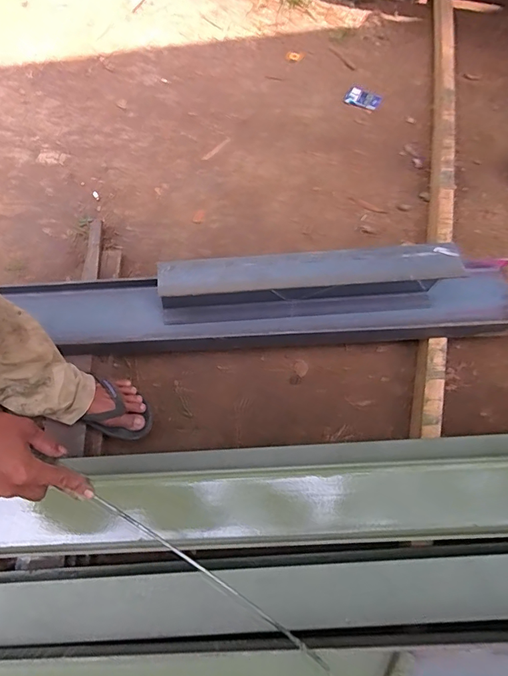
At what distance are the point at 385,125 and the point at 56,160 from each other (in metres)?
1.022

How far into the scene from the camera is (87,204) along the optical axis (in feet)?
3.734

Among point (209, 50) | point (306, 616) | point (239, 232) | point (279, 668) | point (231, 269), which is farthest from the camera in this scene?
point (209, 50)

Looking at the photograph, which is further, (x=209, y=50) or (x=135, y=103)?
(x=209, y=50)

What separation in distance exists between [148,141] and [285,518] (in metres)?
1.085

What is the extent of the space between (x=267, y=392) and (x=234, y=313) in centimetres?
19.4

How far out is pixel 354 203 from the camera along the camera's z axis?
48.55 inches

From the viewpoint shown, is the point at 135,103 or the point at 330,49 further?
the point at 330,49

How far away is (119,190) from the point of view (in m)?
1.159

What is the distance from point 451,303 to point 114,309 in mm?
747

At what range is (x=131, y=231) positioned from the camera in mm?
1126

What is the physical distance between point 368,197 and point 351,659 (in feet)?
3.352

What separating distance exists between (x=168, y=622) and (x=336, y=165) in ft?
3.802

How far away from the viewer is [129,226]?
113.1cm

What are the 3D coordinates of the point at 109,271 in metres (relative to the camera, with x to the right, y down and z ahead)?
(-0.369, -0.174, 1.044)

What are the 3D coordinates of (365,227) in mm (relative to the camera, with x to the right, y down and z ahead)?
(284, -308, 1205)

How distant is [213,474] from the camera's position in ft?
2.275

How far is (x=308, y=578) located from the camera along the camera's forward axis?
0.718 metres

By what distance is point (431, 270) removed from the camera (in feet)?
2.932

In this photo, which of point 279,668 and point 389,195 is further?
point 389,195

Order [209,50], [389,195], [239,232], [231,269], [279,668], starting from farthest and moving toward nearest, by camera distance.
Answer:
[209,50]
[389,195]
[239,232]
[231,269]
[279,668]

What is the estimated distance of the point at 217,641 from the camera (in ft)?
2.113

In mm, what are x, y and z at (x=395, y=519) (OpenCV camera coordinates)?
(186, 243, 704)
